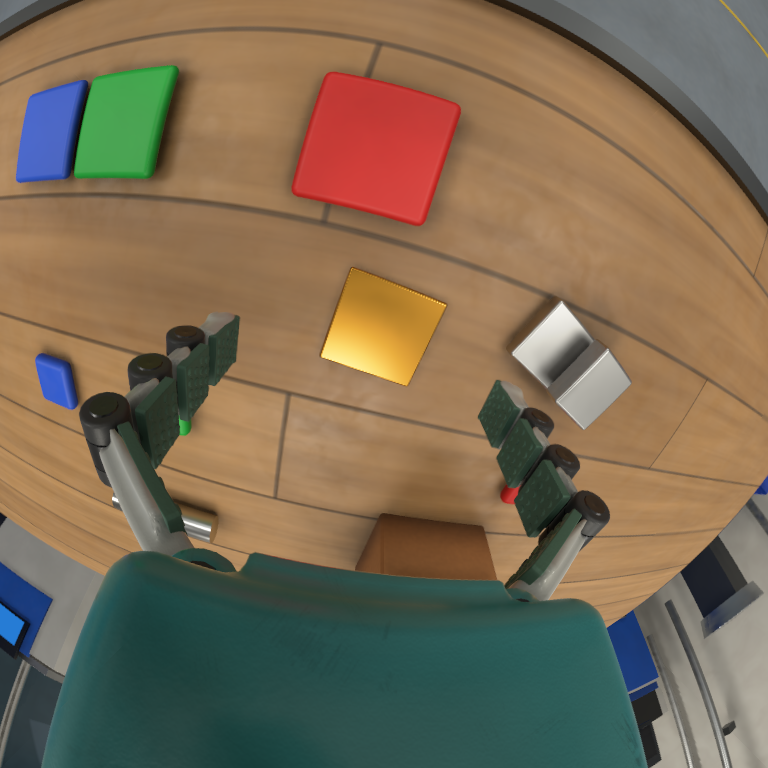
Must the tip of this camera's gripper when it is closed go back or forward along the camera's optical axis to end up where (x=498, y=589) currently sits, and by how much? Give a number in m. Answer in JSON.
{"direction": "back", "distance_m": 0.100}

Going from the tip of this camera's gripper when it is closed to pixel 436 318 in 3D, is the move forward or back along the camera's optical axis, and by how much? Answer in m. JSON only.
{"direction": "forward", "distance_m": 0.097}

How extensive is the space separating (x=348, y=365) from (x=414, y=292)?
76 millimetres

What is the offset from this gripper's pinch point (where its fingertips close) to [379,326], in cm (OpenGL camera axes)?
(0.4, 3.5, -10.0)

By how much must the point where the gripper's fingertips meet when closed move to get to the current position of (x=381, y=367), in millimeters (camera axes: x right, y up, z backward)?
(6, 6, -117)

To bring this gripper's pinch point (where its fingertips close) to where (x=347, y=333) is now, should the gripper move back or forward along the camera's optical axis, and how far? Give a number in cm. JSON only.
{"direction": "forward", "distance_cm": 10.2}

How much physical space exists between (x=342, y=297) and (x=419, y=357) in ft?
0.243

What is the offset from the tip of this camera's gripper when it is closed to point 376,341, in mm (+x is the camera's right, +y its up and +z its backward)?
(2, 25, -106)

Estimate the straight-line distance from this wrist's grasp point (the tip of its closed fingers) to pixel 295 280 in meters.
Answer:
0.122

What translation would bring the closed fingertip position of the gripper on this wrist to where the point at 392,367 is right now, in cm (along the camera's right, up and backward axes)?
(1.4, 0.6, -11.7)

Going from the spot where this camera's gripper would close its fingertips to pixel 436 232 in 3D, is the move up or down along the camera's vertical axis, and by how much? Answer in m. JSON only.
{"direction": "up", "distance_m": 0.097}

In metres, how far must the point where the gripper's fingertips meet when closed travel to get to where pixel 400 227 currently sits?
0.122

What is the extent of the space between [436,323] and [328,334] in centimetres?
8.0

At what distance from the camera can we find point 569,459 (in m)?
0.108

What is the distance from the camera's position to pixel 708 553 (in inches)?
62.72

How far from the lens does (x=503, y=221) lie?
0.701ft

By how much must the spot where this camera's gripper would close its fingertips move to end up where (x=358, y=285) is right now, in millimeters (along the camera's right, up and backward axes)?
(-10, 62, -84)

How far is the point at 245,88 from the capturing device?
0.160 m

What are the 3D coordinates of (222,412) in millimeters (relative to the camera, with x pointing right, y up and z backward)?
(-148, -26, -291)

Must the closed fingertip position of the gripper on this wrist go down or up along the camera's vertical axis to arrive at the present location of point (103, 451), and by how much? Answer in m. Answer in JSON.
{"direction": "down", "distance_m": 0.023}
